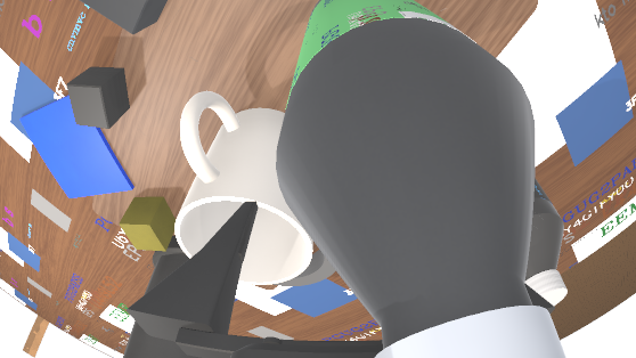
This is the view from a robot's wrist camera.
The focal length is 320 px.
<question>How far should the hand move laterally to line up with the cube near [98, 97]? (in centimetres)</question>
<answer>Left 16.0 cm.</answer>
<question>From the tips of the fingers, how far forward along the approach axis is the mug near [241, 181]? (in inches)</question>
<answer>Approximately 0.8 in.</answer>
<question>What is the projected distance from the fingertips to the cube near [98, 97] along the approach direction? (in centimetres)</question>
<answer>Approximately 6.2 cm.</answer>
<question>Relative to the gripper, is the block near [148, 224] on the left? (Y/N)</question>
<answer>Y.</answer>
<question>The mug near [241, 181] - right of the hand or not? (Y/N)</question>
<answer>N.</answer>
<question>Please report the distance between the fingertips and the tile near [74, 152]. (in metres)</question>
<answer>Approximately 0.264 m.</answer>
